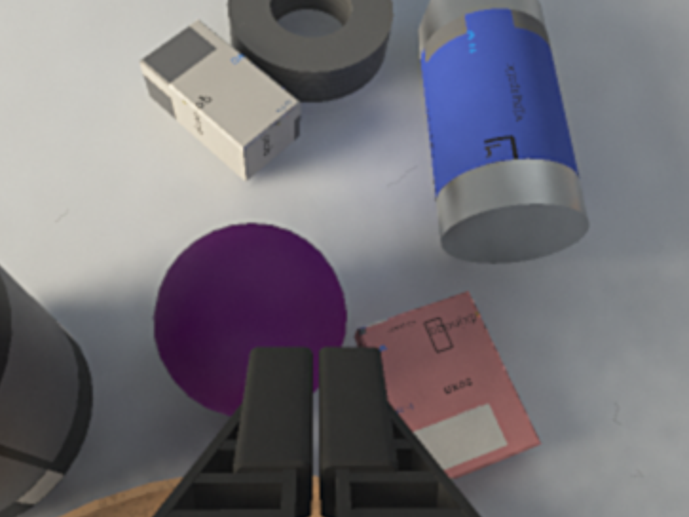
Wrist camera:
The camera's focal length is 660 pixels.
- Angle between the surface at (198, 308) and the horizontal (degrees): 29 deg
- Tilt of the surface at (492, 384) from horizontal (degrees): 0 deg
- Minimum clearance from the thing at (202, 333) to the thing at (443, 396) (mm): 9 mm
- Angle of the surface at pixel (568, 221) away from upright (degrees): 0 deg
